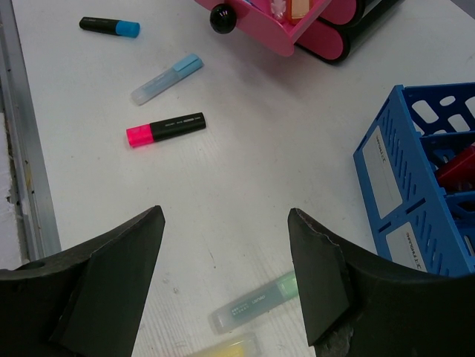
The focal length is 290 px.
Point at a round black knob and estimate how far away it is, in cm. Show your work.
Position in the image: (223, 18)
Edge pixels: (210, 18), (236, 18)
Apparent size = 236 − 210 = 26 px
Actual size ≈ 2.9 cm
Distance = focal length × actual size ÷ apparent size = 290 × 2.9 ÷ 26 = 32.3 cm
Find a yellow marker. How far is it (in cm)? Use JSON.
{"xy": [243, 346], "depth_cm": 28.2}
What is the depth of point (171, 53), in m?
0.465
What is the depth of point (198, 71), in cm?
44.6
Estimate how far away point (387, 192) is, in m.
0.289
